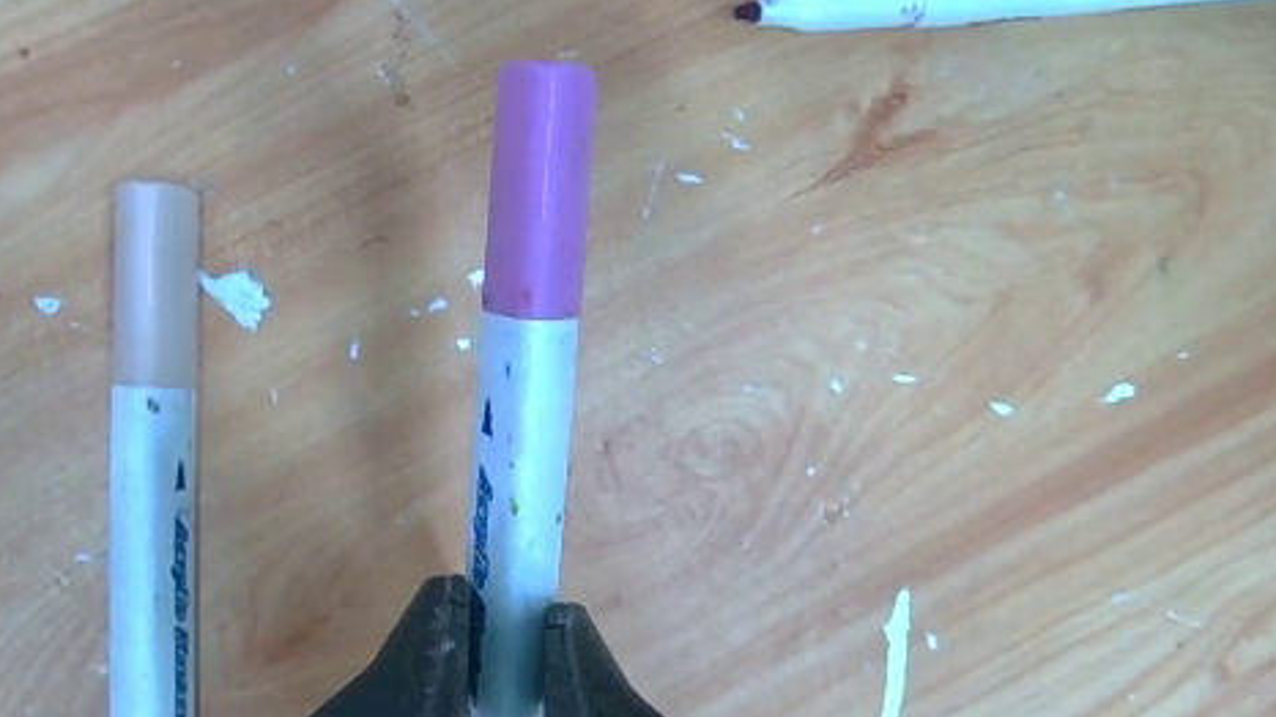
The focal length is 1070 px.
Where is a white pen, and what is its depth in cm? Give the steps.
Pixel: (154, 214)
Endpoints: (110, 481), (195, 482)
Span in the image = √((195 − 110)² + (482 − 481)²) = 85 px
Actual span ≈ 1.3 cm
Depth = focal length × actual span / span in the image = 1070 × 1.3 / 85 = 16.4 cm
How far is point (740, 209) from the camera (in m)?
0.186
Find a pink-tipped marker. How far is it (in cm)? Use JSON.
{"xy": [543, 127], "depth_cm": 12.6}
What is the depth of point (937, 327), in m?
0.196
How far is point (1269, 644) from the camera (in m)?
0.219
